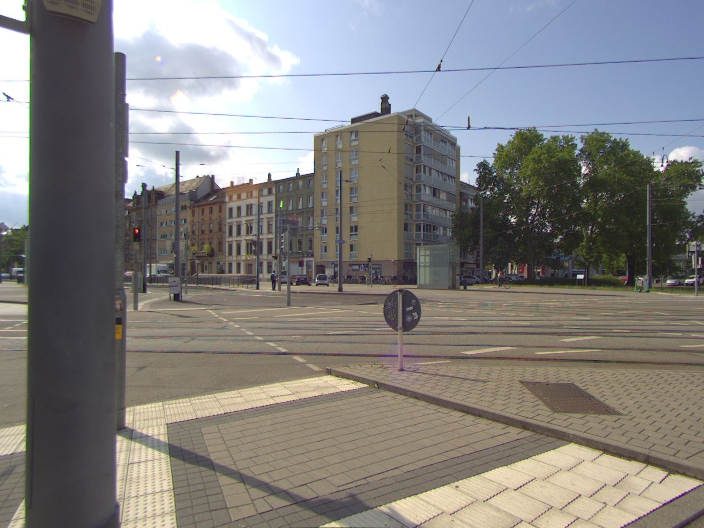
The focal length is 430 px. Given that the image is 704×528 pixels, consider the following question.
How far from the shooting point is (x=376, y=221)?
62.3 meters

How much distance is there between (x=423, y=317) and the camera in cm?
678

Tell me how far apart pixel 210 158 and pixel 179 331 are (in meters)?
6.61

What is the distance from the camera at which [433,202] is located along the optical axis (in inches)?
2557

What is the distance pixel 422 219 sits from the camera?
2477 inches

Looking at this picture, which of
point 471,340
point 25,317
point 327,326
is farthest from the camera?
point 25,317

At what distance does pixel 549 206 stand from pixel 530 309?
4150 cm

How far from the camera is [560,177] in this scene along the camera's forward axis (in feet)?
167

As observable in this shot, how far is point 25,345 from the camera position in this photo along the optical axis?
317 inches

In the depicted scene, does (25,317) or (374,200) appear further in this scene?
(374,200)

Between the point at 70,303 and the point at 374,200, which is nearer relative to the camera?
the point at 70,303

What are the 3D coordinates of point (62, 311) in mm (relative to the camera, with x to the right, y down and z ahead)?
(-9679, 1531, 14185)

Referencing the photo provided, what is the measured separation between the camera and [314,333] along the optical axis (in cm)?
1012

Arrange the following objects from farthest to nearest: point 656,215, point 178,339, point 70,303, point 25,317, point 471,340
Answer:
point 656,215, point 70,303, point 25,317, point 471,340, point 178,339

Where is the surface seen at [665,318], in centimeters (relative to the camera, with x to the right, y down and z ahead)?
(1027, 173, 1454)

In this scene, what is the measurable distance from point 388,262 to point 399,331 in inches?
1997

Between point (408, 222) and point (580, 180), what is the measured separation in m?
24.6

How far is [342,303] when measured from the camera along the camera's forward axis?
19047 mm

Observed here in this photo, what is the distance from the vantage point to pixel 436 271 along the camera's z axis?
44.0 meters

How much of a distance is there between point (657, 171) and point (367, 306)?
62899 millimetres

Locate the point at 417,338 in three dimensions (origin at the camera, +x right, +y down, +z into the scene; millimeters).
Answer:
(1450, 1583, 9674)

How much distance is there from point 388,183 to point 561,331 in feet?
170

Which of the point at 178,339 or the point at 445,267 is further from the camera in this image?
the point at 445,267
